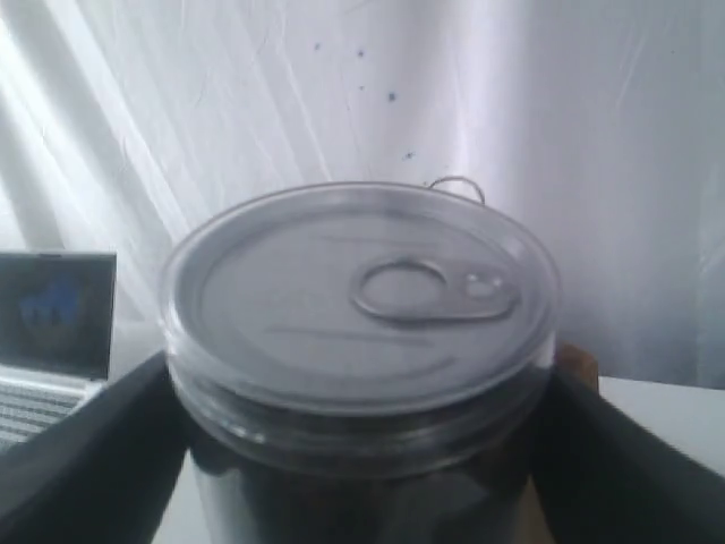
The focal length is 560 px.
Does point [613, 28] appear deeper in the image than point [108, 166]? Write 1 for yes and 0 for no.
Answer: 0
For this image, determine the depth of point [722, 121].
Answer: 53.5 centimetres.
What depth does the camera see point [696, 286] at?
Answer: 63.1 centimetres.
